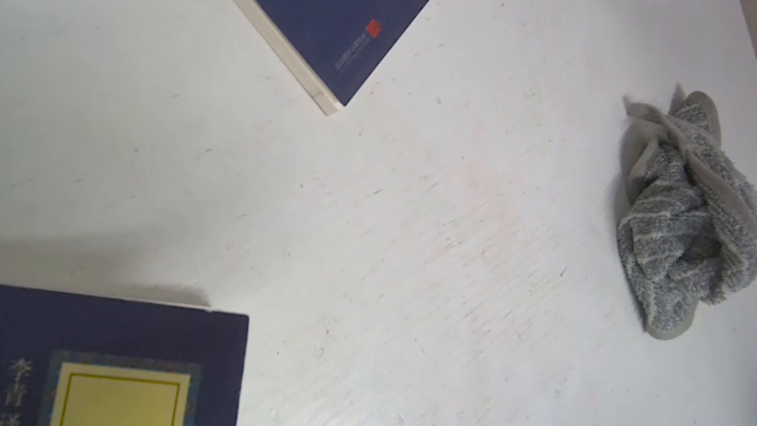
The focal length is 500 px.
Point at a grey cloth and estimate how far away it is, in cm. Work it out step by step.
Location: (694, 248)
Endpoints: (666, 114), (705, 301)
Size in pixels = sqrt((705 - 666)^2 + (301 - 114)^2) = 191 px
True size ≈ 11.1 cm
Depth = focal length * true size / size in pixels = 500 * 11.1 / 191 = 29.1 cm
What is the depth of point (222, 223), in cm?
17.2
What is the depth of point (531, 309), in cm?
25.2
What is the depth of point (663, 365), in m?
0.32
